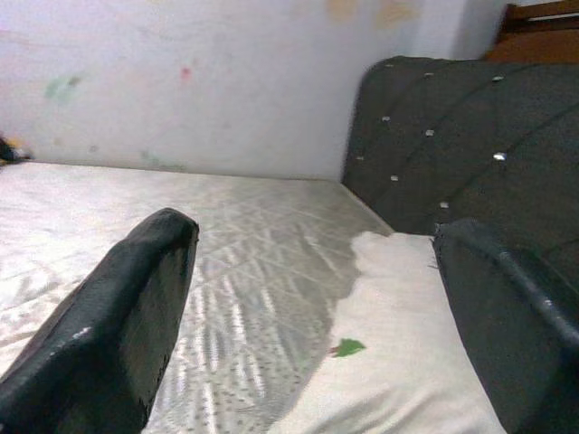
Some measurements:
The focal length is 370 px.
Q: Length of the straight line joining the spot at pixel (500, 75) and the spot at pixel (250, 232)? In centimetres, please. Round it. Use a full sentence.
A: The distance separating the spot at pixel (500, 75) and the spot at pixel (250, 232) is roughly 75 centimetres.
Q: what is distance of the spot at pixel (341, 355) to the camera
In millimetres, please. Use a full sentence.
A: Looking through the camera, the spot at pixel (341, 355) is about 532 millimetres away.
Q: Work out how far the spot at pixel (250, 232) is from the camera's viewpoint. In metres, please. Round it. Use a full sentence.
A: Measured from the camera, the spot at pixel (250, 232) is 1.07 metres away.
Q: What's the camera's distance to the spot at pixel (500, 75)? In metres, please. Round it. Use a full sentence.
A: In camera coordinates, the spot at pixel (500, 75) has a depth of 0.87 metres.
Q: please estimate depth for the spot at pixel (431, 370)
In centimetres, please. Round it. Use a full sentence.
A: Relative to the camera, the spot at pixel (431, 370) sits at a depth of 48 centimetres.
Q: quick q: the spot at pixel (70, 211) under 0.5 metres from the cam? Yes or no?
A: No.
